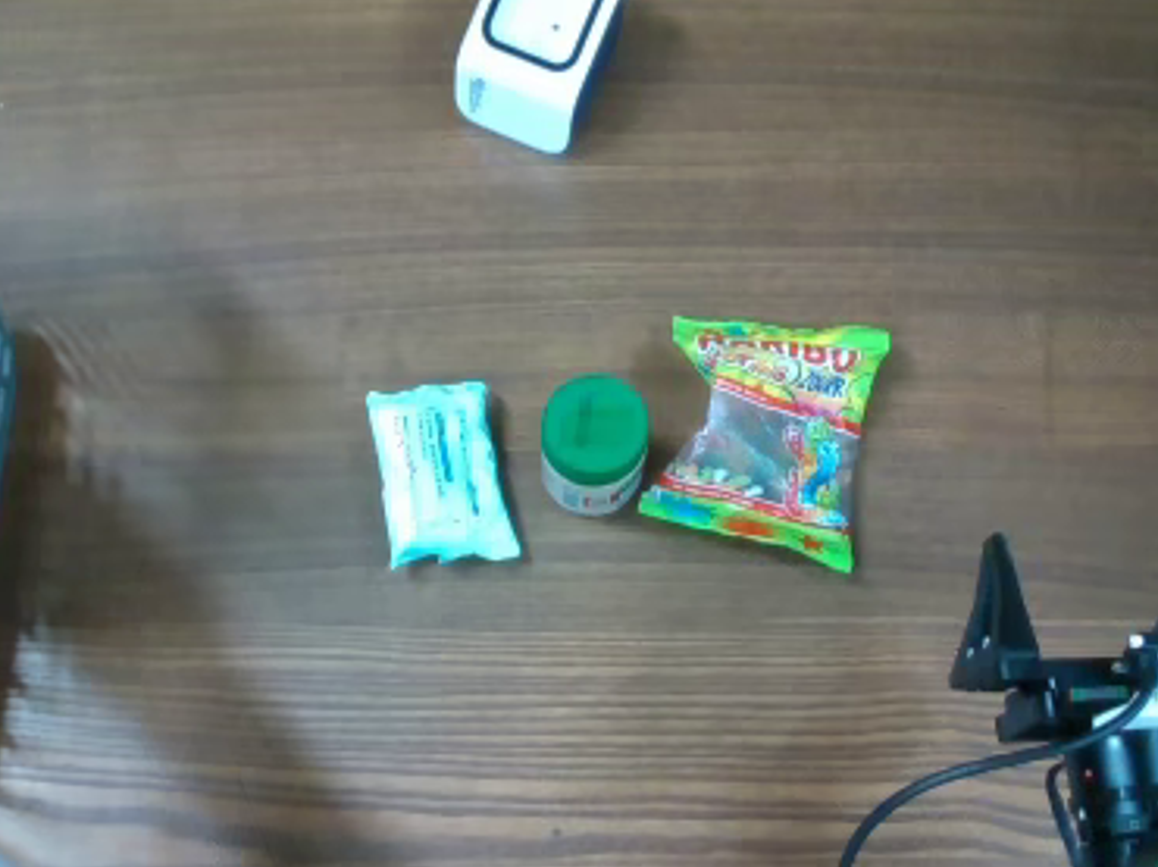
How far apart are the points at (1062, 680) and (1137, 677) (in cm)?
3.7
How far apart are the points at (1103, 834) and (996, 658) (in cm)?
10.0
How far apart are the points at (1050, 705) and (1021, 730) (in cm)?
4.1
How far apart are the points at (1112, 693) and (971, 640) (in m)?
0.08
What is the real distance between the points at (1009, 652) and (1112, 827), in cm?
9.4
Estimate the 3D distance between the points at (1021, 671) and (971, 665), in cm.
3.9
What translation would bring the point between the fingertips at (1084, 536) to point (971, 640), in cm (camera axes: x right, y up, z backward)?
-6.1, -5.3, 0.8
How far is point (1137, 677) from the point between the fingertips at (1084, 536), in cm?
9.1
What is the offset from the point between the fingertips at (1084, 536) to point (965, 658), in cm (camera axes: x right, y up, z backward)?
-6.6, -6.2, 1.4
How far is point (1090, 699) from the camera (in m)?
0.68
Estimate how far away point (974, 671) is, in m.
0.71
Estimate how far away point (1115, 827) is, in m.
0.67
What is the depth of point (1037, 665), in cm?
67.9
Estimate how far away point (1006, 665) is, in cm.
67.8
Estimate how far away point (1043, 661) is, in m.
0.68
